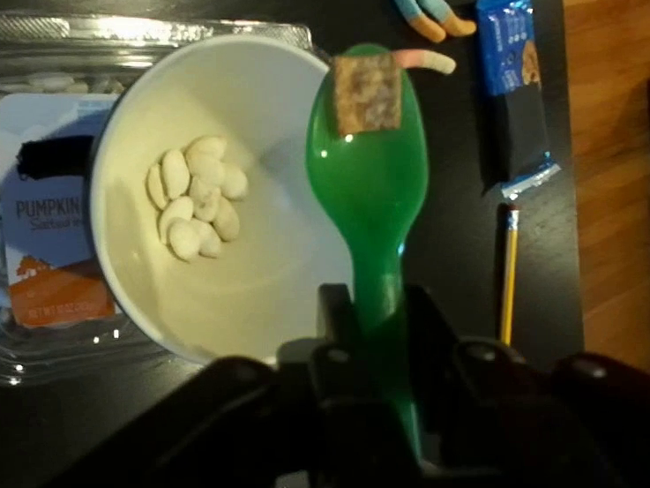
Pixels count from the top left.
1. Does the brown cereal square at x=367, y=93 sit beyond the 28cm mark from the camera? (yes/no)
no
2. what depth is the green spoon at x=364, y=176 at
~16.2cm
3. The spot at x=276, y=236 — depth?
~27.9cm
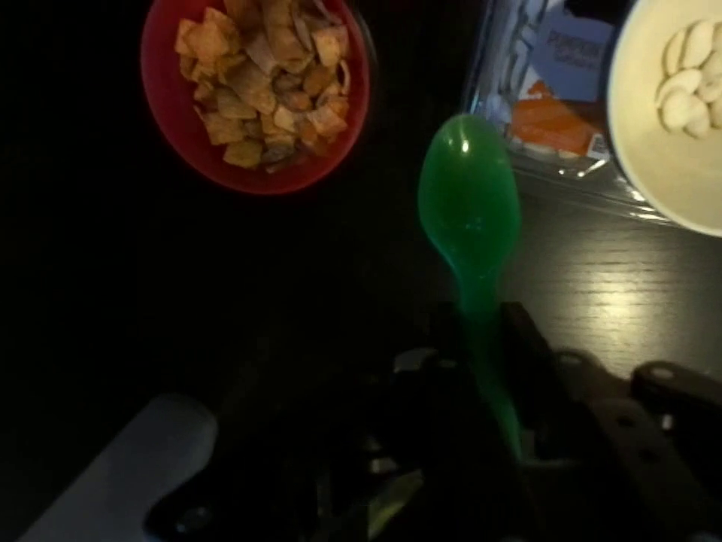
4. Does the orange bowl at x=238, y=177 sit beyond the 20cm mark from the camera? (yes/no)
yes
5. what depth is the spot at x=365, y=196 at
~35.7cm
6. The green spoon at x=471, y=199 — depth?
~15.1cm
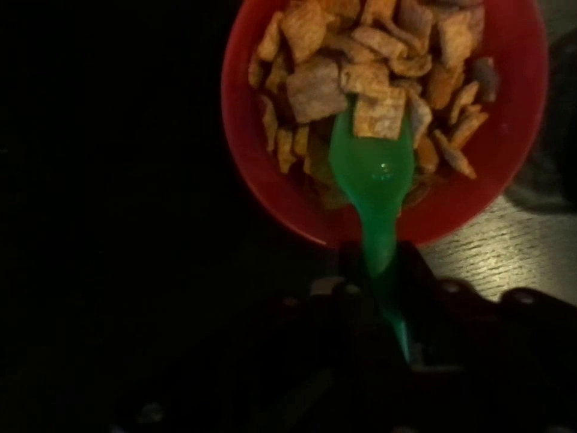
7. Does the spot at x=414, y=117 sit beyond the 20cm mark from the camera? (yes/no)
no
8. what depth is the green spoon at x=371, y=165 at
~15.5cm
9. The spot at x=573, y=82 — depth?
~20.6cm
